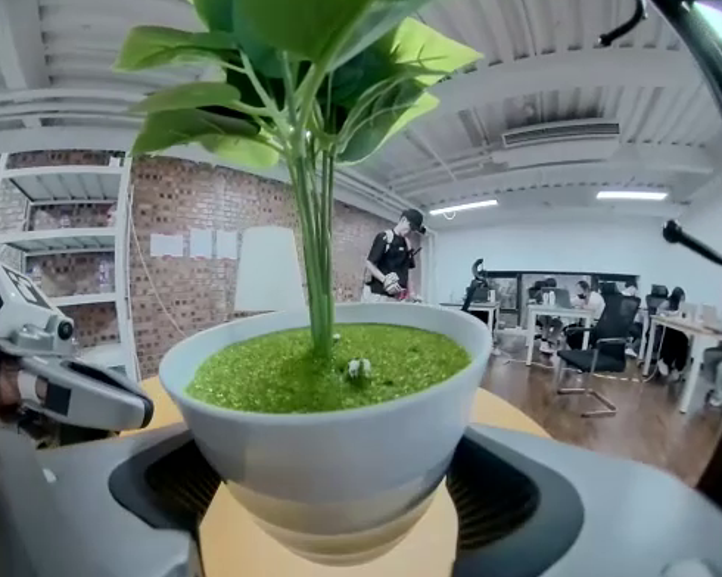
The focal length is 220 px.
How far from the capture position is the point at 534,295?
364.6cm

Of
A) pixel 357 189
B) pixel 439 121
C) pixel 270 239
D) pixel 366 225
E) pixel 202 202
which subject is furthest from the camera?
pixel 366 225

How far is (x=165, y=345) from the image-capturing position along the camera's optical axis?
5.104 ft

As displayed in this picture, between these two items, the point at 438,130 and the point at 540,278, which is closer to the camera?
the point at 438,130

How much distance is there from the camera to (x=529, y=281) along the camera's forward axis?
4335 millimetres

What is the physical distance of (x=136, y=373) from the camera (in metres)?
1.308

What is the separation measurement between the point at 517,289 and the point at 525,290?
0.163 meters

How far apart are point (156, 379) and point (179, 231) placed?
6.022 feet

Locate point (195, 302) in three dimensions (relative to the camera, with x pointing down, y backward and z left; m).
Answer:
(0.100, -1.809, 1.592)

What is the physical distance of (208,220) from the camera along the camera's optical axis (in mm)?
1922

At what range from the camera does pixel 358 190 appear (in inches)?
135.38

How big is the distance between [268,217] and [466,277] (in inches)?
166.27

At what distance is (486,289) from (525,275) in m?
1.606

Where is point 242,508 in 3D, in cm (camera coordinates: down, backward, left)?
(25.0, -15.9, 13.0)

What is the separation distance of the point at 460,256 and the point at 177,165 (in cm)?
521.9

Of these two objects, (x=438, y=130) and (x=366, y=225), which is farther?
(x=366, y=225)

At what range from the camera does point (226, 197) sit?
2058mm

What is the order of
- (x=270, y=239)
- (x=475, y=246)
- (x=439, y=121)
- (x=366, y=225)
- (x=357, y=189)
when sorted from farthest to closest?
(x=475, y=246) → (x=366, y=225) → (x=357, y=189) → (x=439, y=121) → (x=270, y=239)

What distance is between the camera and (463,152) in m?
2.925

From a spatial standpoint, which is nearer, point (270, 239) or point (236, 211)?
point (270, 239)

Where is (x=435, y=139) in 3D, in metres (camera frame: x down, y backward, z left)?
(-1.990, -2.703, -1.011)

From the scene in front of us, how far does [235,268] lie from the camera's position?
214.7cm

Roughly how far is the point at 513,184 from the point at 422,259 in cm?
249.3
